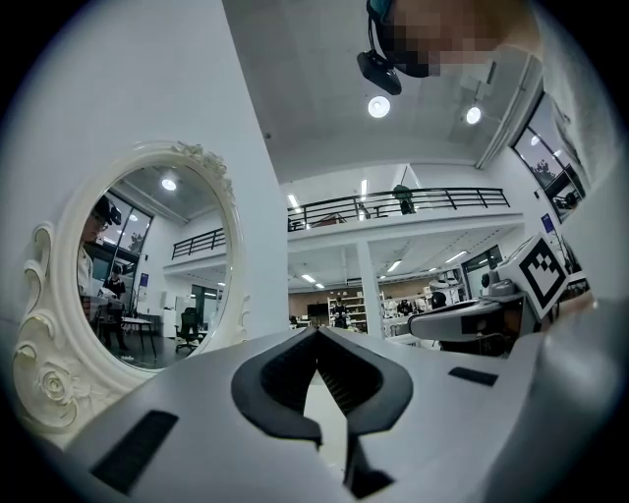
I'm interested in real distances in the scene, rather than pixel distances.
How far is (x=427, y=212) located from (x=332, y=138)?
2.90 metres

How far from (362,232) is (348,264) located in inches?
50.39

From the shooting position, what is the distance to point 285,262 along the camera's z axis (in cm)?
114.8

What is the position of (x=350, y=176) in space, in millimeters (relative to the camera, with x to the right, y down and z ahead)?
(1085, -2265, 4064)

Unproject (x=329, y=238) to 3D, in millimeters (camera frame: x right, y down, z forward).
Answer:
(313, -277, 2906)

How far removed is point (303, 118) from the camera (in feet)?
9.34

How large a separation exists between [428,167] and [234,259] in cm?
553.5

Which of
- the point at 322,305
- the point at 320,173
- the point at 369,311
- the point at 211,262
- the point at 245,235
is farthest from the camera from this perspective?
the point at 322,305

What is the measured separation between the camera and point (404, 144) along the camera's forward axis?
316.2cm

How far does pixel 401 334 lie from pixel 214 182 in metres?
3.56

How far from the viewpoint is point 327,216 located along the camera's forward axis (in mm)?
3291

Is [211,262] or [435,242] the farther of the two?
[211,262]

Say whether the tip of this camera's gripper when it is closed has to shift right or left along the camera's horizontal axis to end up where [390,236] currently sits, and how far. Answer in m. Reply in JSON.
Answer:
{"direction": "right", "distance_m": 1.482}

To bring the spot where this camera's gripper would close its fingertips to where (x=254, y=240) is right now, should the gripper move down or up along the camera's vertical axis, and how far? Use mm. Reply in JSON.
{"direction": "up", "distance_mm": 109}

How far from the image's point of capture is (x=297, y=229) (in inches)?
135.71

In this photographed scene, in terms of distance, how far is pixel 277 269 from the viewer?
0.94 metres

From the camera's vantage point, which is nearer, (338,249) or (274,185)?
(274,185)

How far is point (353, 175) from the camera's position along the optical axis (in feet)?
13.21

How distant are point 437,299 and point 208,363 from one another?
2190mm

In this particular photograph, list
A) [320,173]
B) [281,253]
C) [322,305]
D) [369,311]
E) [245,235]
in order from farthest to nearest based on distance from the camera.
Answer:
[322,305], [320,173], [369,311], [281,253], [245,235]

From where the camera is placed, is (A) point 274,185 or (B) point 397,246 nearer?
(A) point 274,185

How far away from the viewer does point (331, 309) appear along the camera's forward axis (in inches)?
221.42

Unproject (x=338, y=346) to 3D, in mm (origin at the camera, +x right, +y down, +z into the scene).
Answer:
(15, 57, 80)

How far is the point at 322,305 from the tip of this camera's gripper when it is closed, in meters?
6.09

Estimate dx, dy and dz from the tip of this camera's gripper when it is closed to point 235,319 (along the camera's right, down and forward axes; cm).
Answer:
(-27.8, 17.9, 33.9)

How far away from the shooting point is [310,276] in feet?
15.33

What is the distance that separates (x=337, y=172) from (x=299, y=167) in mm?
1118
